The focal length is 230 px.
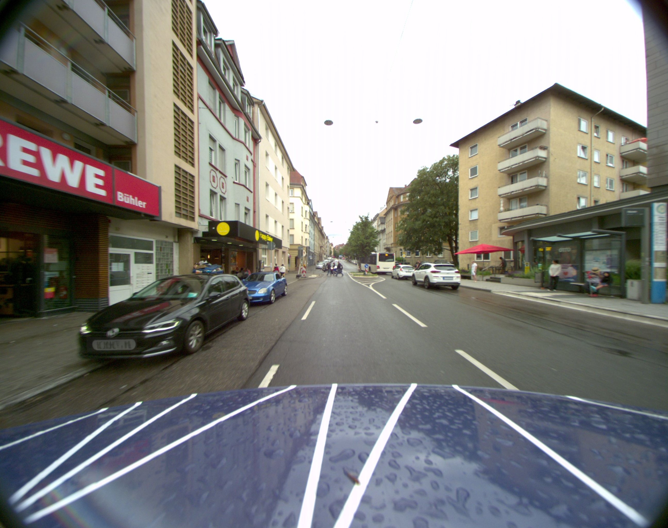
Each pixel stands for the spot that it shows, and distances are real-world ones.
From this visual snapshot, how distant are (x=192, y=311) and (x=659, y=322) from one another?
456 inches

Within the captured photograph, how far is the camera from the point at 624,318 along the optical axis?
693 centimetres

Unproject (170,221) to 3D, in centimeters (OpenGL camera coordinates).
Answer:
(-699, 193, -999)

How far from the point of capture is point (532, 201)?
23.9 meters

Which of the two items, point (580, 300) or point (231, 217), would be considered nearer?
point (580, 300)

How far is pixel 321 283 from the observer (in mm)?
19604

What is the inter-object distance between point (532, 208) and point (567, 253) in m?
14.4

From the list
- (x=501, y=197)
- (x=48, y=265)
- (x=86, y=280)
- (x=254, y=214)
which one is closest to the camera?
(x=48, y=265)

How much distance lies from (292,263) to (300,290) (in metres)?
31.8

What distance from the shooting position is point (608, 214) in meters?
13.2

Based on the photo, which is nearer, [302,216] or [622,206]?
[622,206]

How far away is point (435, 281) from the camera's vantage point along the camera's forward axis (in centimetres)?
1320

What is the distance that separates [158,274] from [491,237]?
105 feet

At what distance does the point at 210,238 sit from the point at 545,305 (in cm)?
1529

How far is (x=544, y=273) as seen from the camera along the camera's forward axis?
41.7ft

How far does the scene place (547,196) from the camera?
22.7 metres

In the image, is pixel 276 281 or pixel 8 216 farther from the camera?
pixel 276 281

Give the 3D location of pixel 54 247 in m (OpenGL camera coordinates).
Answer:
(-8.95, 0.62, -7.47)

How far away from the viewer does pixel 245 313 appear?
706 cm

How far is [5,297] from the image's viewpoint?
6.66 m

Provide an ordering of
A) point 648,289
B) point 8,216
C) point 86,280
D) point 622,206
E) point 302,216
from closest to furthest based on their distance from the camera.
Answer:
1. point 8,216
2. point 86,280
3. point 648,289
4. point 622,206
5. point 302,216

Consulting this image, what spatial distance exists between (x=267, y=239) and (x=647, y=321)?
1735 centimetres

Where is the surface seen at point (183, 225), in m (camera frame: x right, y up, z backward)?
(-6.99, 1.89, -10.77)
